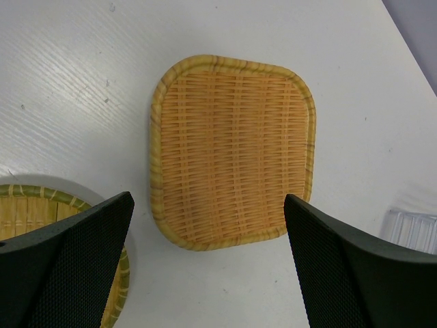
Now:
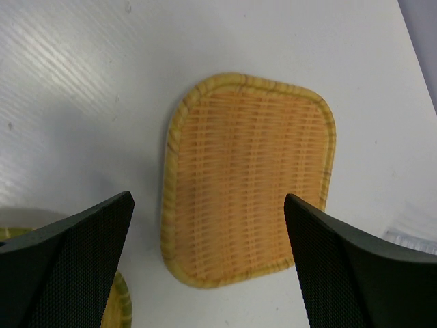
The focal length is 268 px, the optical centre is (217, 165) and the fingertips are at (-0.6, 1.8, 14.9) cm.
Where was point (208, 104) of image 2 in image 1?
[185, 82]
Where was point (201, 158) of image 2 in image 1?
[184, 131]
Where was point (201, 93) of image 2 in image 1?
[177, 73]
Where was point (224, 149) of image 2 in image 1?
[206, 124]
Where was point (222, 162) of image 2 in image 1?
[205, 135]
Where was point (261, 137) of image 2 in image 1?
[240, 113]
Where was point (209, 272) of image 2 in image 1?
[200, 236]
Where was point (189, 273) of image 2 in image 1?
[179, 235]
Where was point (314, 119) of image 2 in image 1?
[292, 95]
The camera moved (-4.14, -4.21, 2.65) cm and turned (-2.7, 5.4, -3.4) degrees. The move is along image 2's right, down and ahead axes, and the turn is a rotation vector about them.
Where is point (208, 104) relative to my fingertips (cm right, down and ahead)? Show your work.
Same point in image 1: (185, 82)
Lens distortion: small
Corrected for the turn = (185, 82) rotated by (2.7, -5.4, 3.4) degrees = (164, 64)
Parallax in x = 164 − 208 = -44 px
Pixels from centre = 164 − 217 = -53 px
Depth = (focal length × move right − pixels from centre × move ahead) ÷ parallax = (268 × (-4.14) − (-53) × 2.65) ÷ (-44) = (-1109.52 − (-140.45)) ÷ (-44) = -969.07 ÷ (-44) = 22.0 cm
Right of the camera = (x − centre x) × depth ÷ focal length = (208 − 217) × 22.0 ÷ 268 = -0.7 cm
Down from the camera = (y − centre y) × depth ÷ focal length = (104 − 165) × 22.0 ÷ 268 = -5.0 cm
Offset = (right, down, depth) − fingertips = (-0.7, -5.0, 22.0) − (-0.6, 1.8, 14.9) = (-0.1, -6.8, 7.1) cm
Would the fingertips close on that exact spot? no
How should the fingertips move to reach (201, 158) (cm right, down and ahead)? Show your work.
Same point in image 1: (184, 131)
Lens distortion: small
Corrected for the turn = (184, 131) rotated by (2.7, -5.4, 3.4) degrees = (160, 115)
Parallax in y = 115 − 158 = -43 px
Pixels from centre = 115 − 165 = -50 px
Depth = (focal length × move down − pixels from centre × move ahead) ÷ parallax = (268 × (-4.21) − (-50) × 2.65) ÷ (-43) = (-1128.28 − (-132.5)) ÷ (-43) = -995.78 ÷ (-43) = 23.2 cm
Right of the camera = (x − centre x) × depth ÷ focal length = (201 − 217) × 23.2 ÷ 268 = -1.4 cm
Down from the camera = (y − centre y) × depth ÷ focal length = (158 − 165) × 23.2 ÷ 268 = -0.6 cm
Offset = (right, down, depth) − fingertips = (-1.4, -0.6, 23.2) − (-0.6, 1.8, 14.9) = (-0.8, -2.4, 8.3) cm
Would the fingertips close on that exact spot? no
